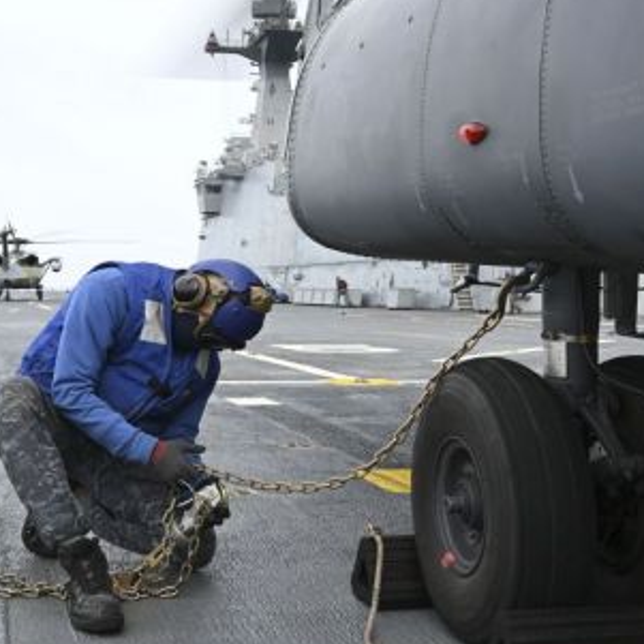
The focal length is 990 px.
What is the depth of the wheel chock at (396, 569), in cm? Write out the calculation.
Endpoints: (350, 585), (425, 585)
True size ≈ 27.2 cm
Apparent size = 425 - 350 = 75 px
Distance = focal length · true size / apparent size = 990 · 27.2 / 75 = 359.0 cm
